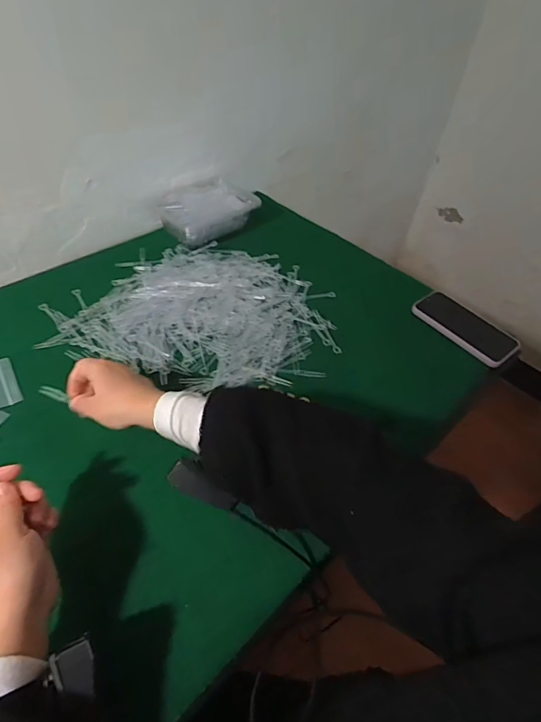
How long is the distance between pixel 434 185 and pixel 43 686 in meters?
1.580

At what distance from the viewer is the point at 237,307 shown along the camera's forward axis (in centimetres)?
65.1

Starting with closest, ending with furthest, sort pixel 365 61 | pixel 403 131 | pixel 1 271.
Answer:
pixel 1 271, pixel 365 61, pixel 403 131

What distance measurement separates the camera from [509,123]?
1.109 metres

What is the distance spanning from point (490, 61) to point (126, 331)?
118.0cm

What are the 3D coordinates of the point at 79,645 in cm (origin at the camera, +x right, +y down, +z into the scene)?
(-13.8, 20.5, 31.0)

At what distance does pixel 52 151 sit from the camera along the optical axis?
0.624 m

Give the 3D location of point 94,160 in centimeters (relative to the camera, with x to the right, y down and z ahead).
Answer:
(-27.2, -31.0, 66.7)

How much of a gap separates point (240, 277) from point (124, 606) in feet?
1.592

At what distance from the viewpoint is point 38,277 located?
68.7 centimetres

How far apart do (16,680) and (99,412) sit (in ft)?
0.719

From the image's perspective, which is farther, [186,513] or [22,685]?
[186,513]

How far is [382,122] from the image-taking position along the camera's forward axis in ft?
4.720

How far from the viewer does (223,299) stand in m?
0.662

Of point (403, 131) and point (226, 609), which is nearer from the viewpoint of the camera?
point (226, 609)

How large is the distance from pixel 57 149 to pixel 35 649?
62.2cm

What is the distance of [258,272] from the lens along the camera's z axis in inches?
28.20

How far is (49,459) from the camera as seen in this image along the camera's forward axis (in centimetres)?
47.4

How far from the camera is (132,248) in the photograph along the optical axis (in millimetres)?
745

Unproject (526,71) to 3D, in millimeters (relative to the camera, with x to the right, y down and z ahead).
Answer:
(591, -669, 995)

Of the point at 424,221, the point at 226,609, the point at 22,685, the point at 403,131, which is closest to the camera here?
the point at 22,685

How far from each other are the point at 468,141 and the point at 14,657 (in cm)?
149.0

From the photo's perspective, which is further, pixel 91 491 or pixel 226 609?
pixel 91 491
